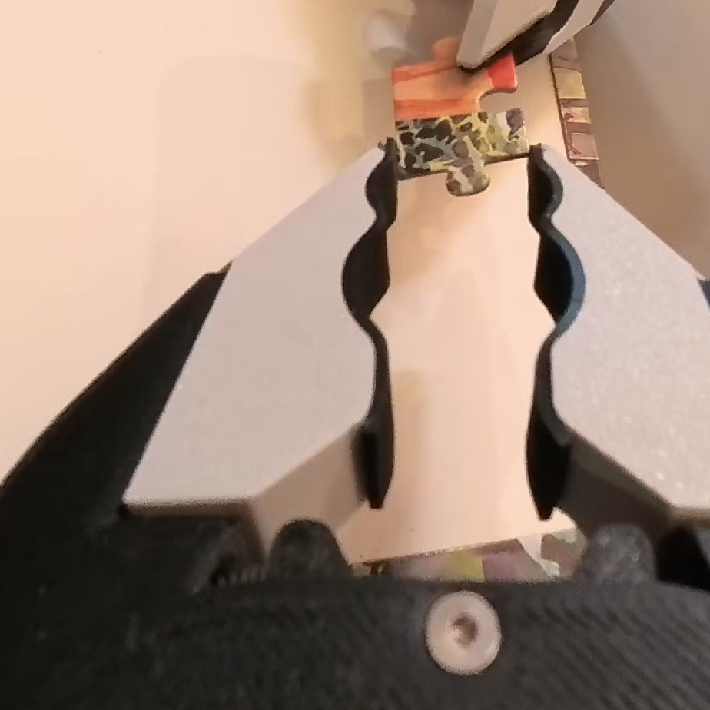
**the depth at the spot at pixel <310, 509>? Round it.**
3in

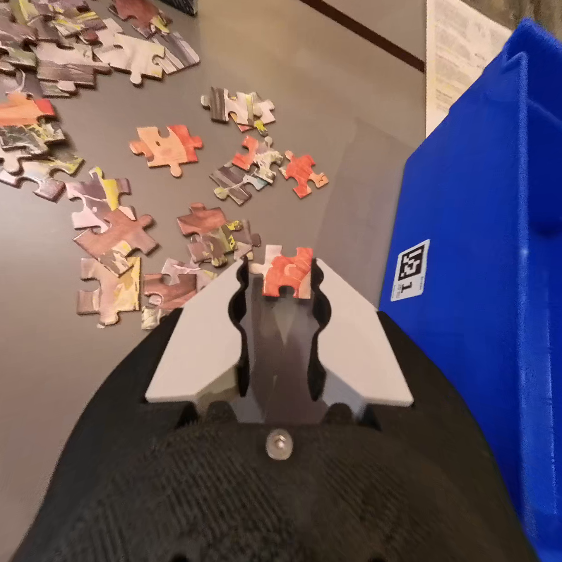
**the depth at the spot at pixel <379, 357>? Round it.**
3in

